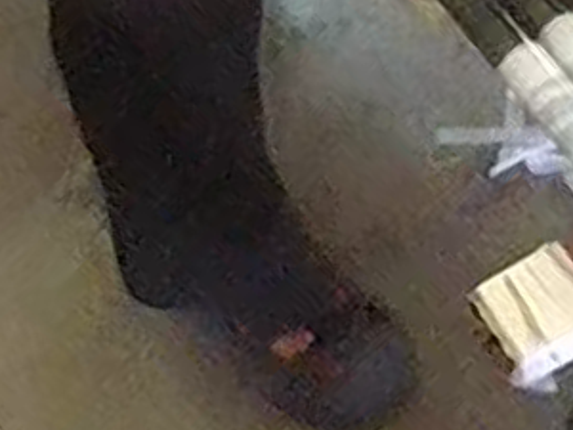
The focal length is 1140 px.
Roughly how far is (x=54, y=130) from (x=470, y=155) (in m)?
0.379

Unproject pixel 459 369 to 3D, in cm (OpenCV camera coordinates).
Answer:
(13.1, 11.6, 85.9)

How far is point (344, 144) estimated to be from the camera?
104.1 cm

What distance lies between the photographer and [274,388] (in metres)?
0.887

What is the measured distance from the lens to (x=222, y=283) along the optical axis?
0.879m

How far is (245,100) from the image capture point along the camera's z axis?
83.9 centimetres

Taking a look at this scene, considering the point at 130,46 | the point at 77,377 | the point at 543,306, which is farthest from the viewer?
the point at 77,377

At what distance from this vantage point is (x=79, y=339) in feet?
3.105

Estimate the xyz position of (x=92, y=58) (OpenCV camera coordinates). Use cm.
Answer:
(-13.8, -11.3, 83.1)

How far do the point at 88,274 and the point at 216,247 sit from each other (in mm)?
154

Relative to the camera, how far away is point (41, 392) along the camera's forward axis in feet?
3.070

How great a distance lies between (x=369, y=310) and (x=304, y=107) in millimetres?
266

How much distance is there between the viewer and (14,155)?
3.456 feet

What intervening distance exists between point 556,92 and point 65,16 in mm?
481

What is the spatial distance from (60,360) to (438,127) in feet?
1.271

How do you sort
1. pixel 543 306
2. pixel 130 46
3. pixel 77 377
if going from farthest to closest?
pixel 77 377
pixel 130 46
pixel 543 306

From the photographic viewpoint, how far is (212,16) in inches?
32.41

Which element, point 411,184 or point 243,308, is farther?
point 411,184

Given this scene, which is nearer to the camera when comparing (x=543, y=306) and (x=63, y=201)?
(x=543, y=306)

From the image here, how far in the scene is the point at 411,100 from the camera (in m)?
1.059

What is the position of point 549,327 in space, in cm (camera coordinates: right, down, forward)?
(9.2, 4.0, 39.7)

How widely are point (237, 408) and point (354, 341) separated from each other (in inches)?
4.14

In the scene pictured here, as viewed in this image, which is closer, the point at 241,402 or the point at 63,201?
the point at 241,402
